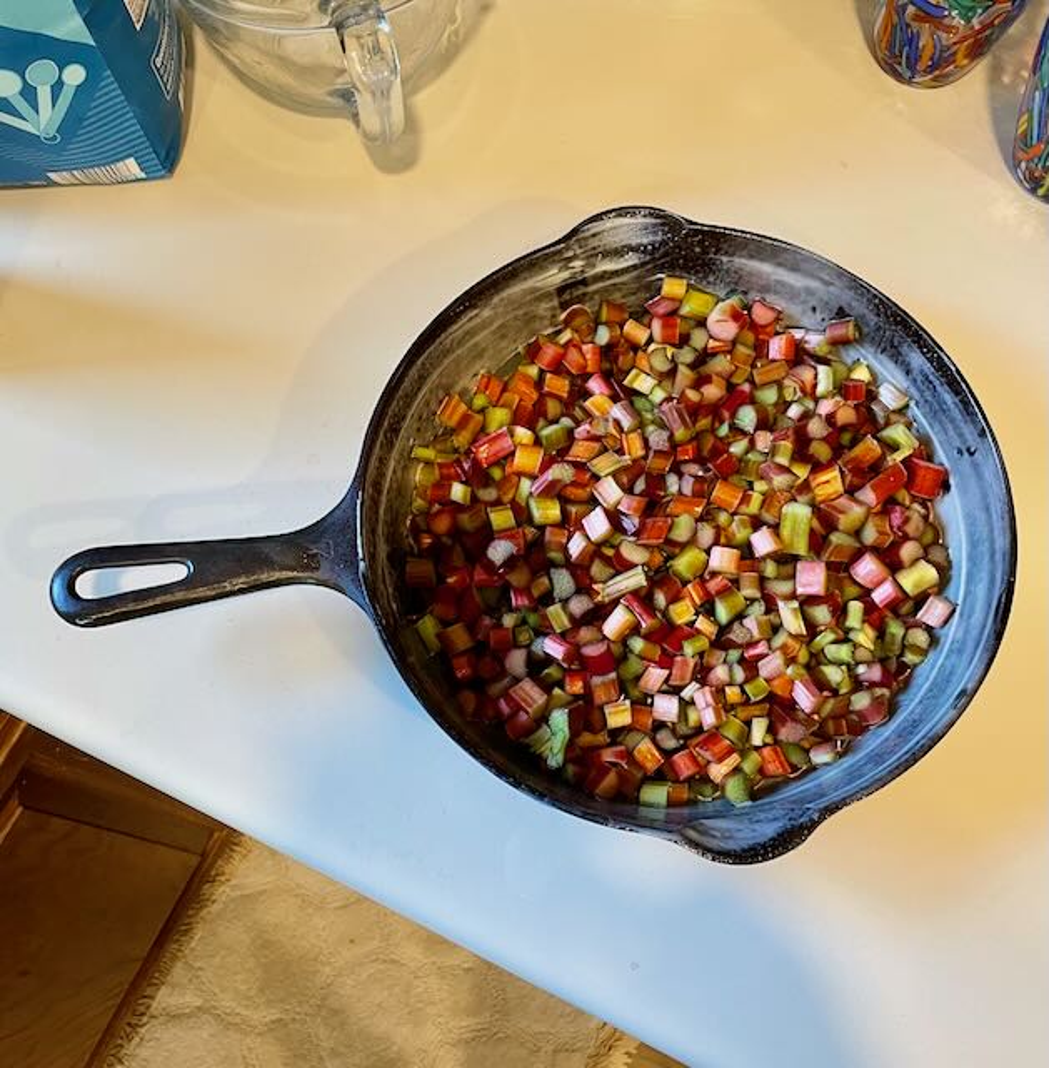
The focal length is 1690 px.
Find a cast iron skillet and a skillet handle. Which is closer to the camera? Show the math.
Cast iron skillet: pixel (486, 341), depth ≈ 76.5 cm
Skillet handle: pixel (219, 569), depth ≈ 68.4 cm
Compare the depths: 68.4 < 76.5
Closer: skillet handle
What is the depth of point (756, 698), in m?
0.737
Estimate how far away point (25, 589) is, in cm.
76.3
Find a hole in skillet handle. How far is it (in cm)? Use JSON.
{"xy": [127, 579], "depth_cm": 75.4}
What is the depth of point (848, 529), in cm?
75.0
